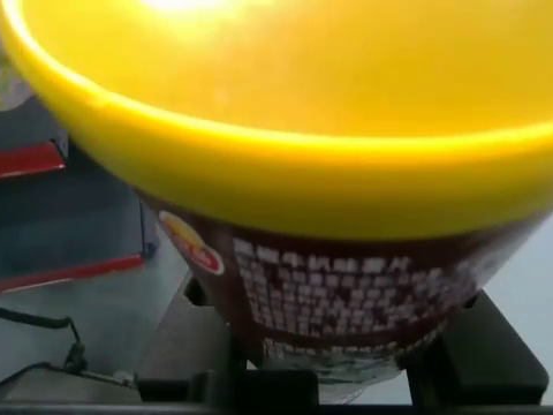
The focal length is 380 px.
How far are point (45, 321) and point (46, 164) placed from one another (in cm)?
46.0

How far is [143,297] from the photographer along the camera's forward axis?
3.092 feet

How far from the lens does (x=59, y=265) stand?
88.8 centimetres

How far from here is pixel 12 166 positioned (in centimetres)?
56.7

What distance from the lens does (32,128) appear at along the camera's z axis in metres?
0.56

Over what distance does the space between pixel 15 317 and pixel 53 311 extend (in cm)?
7.4

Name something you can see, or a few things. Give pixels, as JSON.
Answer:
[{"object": "maroon yellow-lidded crisp tube", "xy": [346, 287]}]

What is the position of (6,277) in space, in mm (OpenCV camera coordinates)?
(-618, 160, 877)

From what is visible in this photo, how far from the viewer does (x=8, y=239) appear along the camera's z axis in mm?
907

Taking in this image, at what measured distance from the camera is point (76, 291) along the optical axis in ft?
3.06

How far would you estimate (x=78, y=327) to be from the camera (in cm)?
90.2

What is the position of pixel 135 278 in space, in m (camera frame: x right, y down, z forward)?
(-0.354, 0.179, 0.958)

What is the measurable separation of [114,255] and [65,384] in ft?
0.94

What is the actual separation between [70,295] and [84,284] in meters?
0.04

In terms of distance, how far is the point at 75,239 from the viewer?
90.7cm
